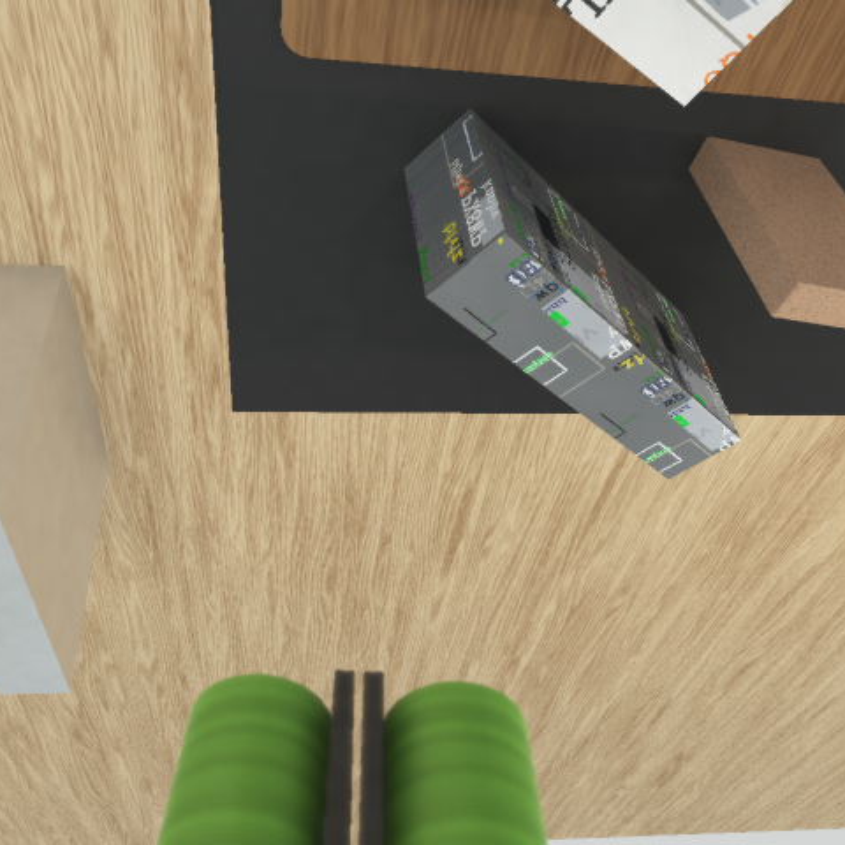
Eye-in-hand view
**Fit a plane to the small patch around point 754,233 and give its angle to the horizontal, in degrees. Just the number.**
90

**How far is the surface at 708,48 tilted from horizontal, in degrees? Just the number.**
0

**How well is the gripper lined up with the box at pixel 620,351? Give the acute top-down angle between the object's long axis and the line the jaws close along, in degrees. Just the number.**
43

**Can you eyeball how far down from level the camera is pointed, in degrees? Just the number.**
41

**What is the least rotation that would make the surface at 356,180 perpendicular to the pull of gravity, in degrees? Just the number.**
0

